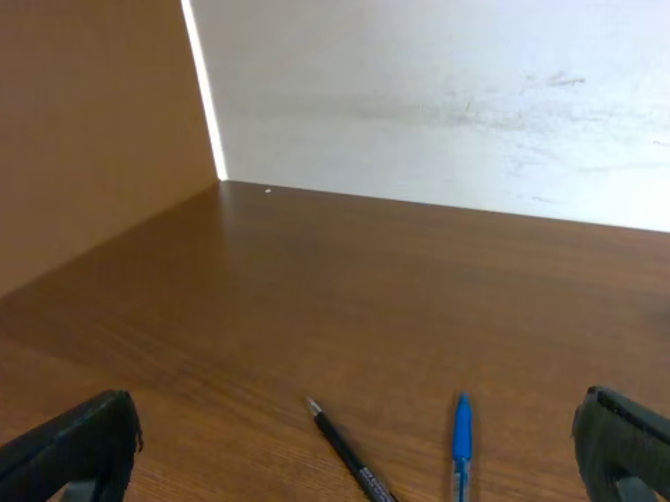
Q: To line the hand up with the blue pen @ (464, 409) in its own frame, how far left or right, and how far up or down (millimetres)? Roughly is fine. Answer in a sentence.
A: In the gripper's frame, pointing the fingers straight at the blue pen @ (464, 409) calls for a shift of 68 millimetres right and 159 millimetres down.
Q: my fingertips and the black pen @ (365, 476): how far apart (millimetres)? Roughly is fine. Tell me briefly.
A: Close to 204 millimetres.
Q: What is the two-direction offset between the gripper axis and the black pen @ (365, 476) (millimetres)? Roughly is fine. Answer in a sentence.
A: Aligning the claw with the black pen @ (365, 476) in the gripper's frame takes 1 millimetre right and 169 millimetres down.
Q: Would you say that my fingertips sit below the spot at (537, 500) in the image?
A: No.
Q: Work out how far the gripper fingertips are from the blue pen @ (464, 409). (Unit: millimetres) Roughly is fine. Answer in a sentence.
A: The fingertips are 234 millimetres from the blue pen @ (464, 409).
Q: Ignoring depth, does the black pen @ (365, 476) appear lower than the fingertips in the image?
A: Yes.
